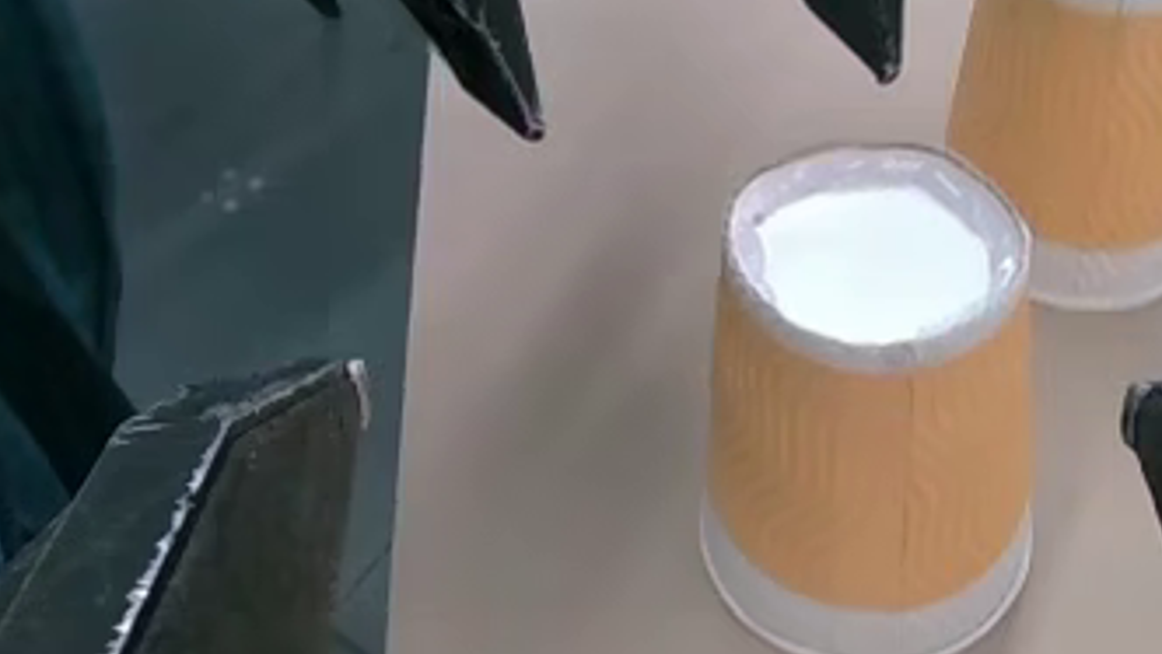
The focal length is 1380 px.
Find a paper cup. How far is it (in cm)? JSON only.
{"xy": [869, 347], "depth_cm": 22.4}
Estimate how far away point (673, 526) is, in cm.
30.6
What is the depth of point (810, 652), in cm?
27.9
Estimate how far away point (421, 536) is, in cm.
30.9
